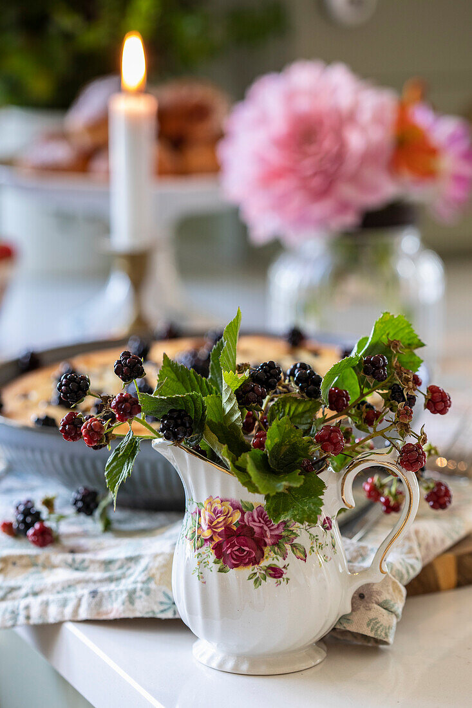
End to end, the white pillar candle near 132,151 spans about 17.3 cm.
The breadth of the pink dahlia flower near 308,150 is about 14.0 cm.
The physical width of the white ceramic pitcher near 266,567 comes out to 13.7 cm.
